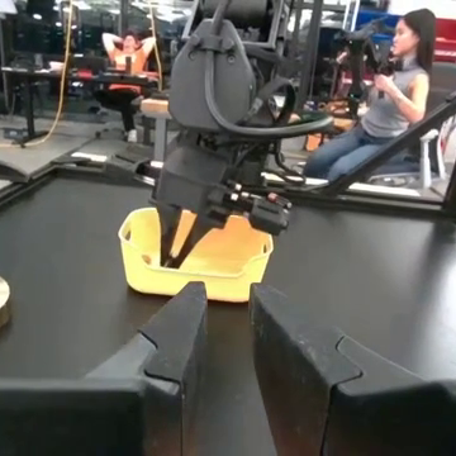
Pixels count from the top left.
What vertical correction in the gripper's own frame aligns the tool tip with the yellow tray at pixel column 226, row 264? Down: 6.7 in
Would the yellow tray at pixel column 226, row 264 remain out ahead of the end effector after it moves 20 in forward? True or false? False
